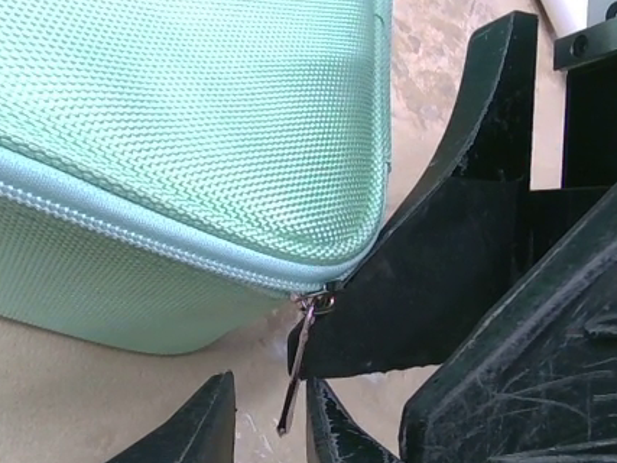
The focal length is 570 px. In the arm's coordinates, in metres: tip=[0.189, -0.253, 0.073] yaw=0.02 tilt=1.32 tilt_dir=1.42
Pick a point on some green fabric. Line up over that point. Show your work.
Green fabric: at (208, 83)
Where the gripper would land: (268, 391)
Offset right in the image ≈ -0.040 m
Offset up in the image ≈ 0.054 m
Image right, in the arm's axes = (cos(yaw), sin(yaw)) = (cos(0.02), sin(0.02)) = (1.000, 0.020)
Image up, in the arm's axes = (-sin(yaw), cos(yaw)) = (-0.020, 1.000)
Move = offset right × image right + offset up × image up = -0.040 × (1.000, 0.020) + 0.054 × (-0.020, 1.000) = (-0.041, 0.053) m
Goal = tip + move = (0.189, -0.253) + (-0.041, 0.053) = (0.148, -0.200) m
Distance to move = √((-0.041)² + 0.053²) = 0.067 m
Lined up before moving (within 0.02 m)? 0.067 ≥ 0.02, so no
